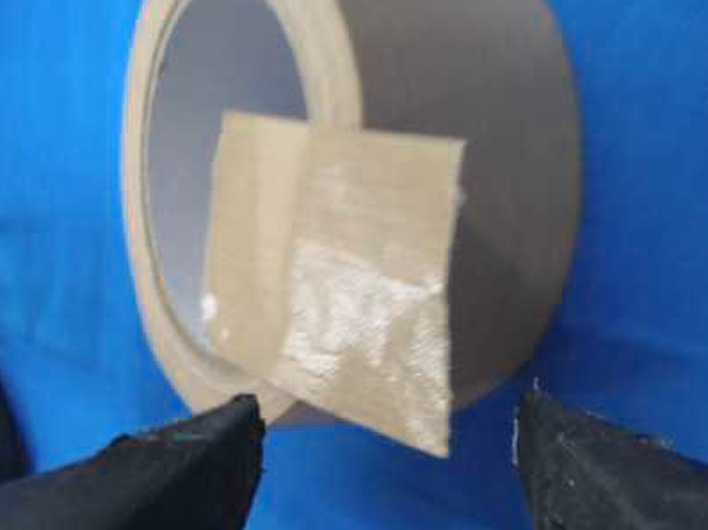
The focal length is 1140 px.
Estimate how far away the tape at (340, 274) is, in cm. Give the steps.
Physical size: about 4.8 cm
Opposite edges: (320, 408), (346, 126)
Apparent size = sqrt((346 - 320)^2 + (408 - 126)^2) = 283 px
Depth = focal length * physical size / apparent size = 1140 * 4.8 / 283 = 19.3 cm
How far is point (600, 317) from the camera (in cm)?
20.7
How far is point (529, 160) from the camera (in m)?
0.202
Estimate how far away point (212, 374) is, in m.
0.238
